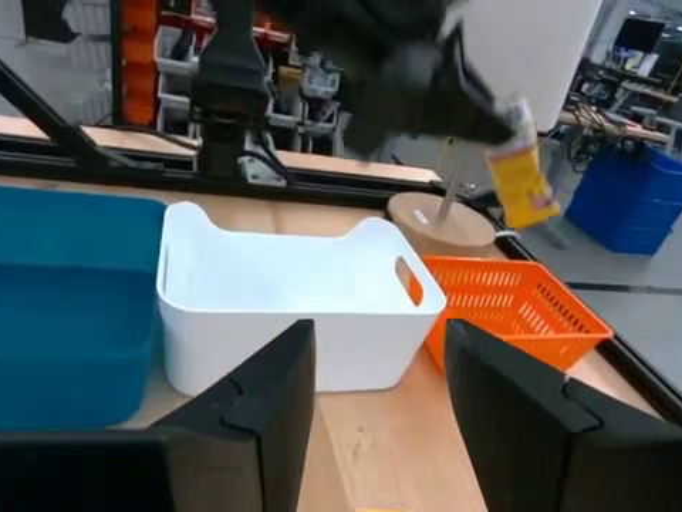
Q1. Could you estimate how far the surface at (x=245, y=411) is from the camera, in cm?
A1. 6.3 centimetres

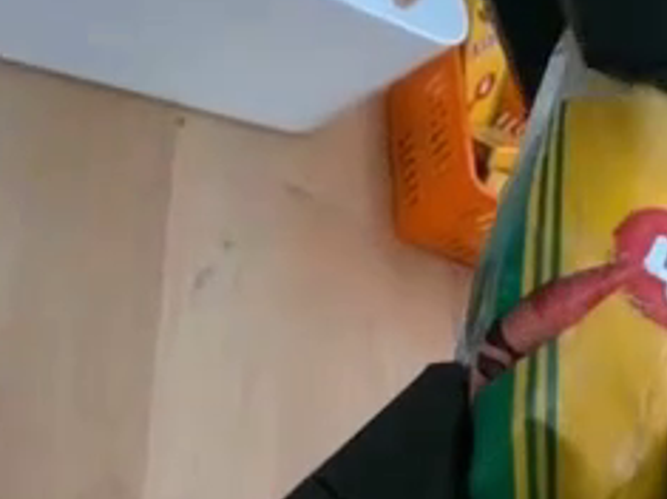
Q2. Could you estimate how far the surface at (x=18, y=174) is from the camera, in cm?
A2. 29.4 centimetres

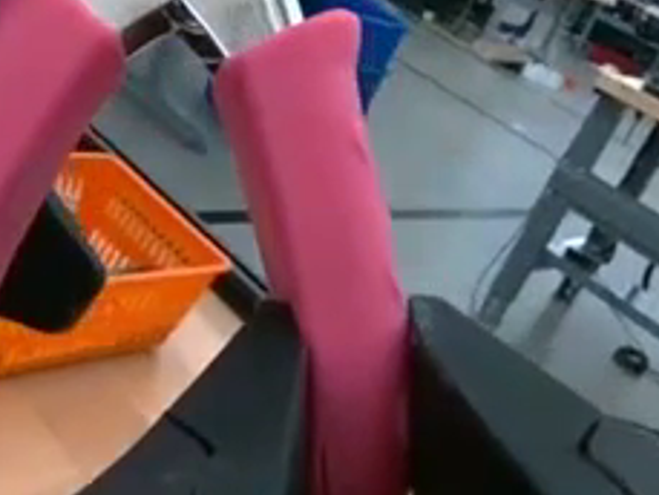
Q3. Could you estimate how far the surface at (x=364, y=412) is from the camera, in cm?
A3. 9.7 centimetres

